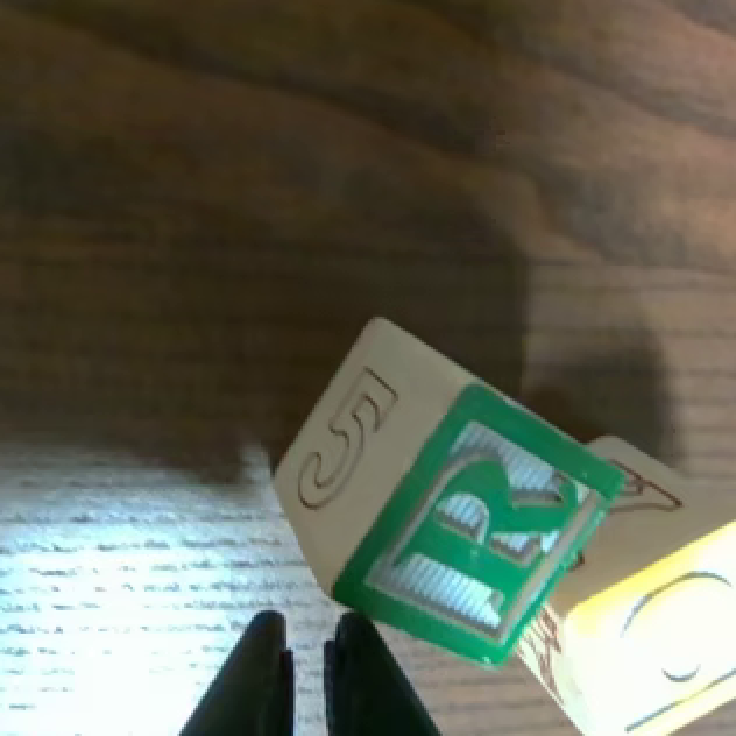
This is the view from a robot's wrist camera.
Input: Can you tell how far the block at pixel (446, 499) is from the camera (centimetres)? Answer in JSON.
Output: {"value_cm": 8.8}
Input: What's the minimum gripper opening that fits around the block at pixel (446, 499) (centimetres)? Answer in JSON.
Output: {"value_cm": 3.9}
